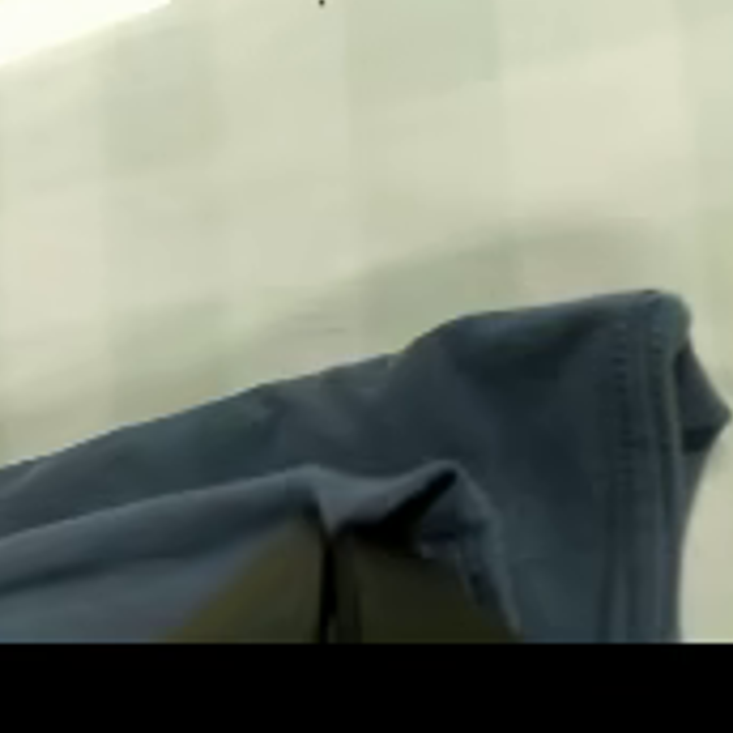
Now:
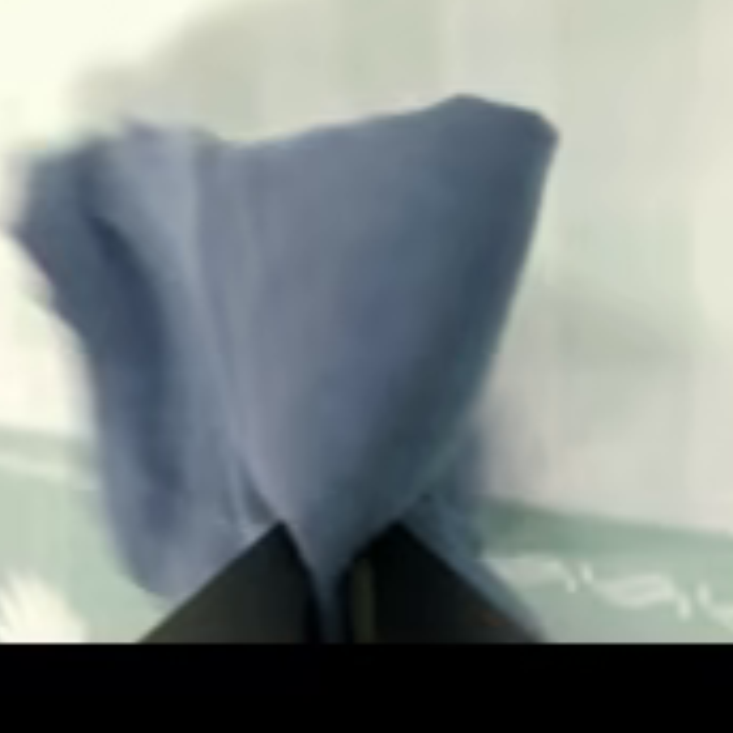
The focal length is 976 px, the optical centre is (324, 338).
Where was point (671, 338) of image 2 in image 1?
out of view
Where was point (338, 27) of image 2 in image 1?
out of view
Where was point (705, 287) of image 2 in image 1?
out of view
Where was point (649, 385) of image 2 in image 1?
out of view
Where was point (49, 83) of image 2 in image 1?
out of view
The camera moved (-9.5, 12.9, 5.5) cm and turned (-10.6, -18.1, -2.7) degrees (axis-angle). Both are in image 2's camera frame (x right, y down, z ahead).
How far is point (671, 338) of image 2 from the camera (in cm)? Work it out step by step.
In image 1: out of view, so can't triangulate
Depth by eye ≈ 25.8 cm
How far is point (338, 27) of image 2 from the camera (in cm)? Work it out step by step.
In image 1: out of view, so can't triangulate
Depth by eye ≈ 32.2 cm
